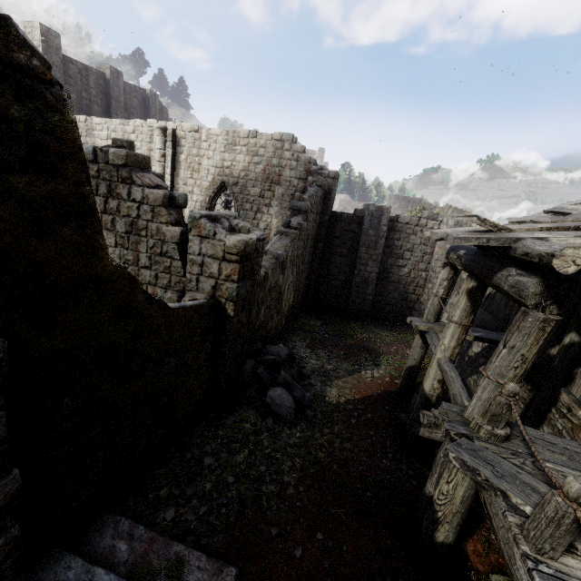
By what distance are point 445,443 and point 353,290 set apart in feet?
41.2

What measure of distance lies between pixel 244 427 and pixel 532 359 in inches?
228

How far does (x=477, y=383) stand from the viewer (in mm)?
9273

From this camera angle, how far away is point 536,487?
316cm

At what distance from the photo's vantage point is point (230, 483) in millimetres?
5488

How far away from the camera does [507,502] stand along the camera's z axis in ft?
10.00

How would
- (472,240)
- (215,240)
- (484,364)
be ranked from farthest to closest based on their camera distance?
(484,364) → (215,240) → (472,240)

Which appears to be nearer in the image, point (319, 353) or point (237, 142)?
point (319, 353)

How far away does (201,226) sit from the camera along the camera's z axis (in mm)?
6484

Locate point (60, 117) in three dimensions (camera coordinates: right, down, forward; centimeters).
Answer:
(-223, -168, 281)

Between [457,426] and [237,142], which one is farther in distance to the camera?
[237,142]

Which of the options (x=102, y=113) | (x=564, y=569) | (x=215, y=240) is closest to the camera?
(x=564, y=569)

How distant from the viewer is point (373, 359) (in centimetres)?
1172

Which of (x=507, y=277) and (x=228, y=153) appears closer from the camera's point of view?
(x=507, y=277)

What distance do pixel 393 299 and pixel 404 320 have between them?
1510 millimetres

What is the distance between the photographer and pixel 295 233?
1166cm

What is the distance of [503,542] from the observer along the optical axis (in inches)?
110

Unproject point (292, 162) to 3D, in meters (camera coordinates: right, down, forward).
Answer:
(0.12, -6.72, 15.30)

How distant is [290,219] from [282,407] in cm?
798

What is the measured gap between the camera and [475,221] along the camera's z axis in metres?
4.49

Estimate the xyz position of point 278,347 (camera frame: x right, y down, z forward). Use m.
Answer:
(-0.41, 1.88, 9.62)

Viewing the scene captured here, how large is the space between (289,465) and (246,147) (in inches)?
598

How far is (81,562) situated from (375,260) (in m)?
15.5
